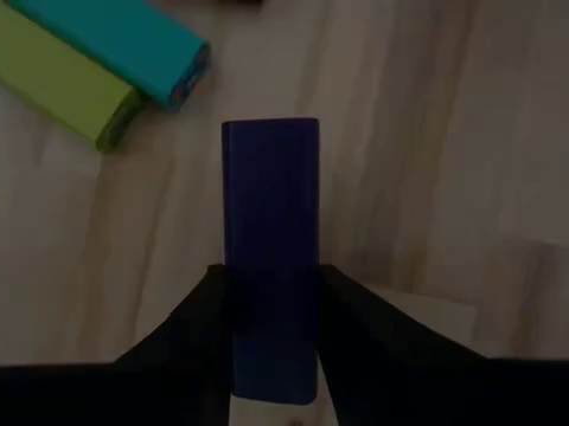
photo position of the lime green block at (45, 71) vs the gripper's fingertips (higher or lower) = Higher.
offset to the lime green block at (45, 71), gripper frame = Left: 2.9 inches, then up: 2.3 inches, then forward: 1.5 inches.
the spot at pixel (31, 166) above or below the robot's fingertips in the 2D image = Above.
